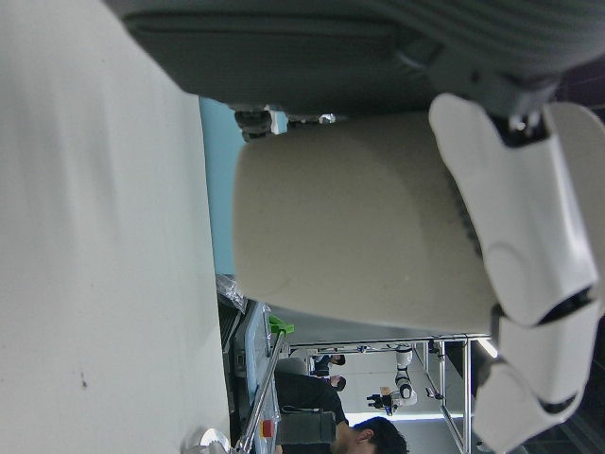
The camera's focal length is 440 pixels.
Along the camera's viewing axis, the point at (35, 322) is 216 millimeters out.
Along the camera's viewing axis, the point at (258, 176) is 117 millimeters out.
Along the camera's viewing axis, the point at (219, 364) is 567 millimeters out.
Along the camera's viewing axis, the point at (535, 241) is 75 millimeters out.
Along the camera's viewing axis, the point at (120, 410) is 298 millimeters out.
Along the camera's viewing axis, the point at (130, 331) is 319 millimeters out.
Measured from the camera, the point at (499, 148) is 74 millimeters away.
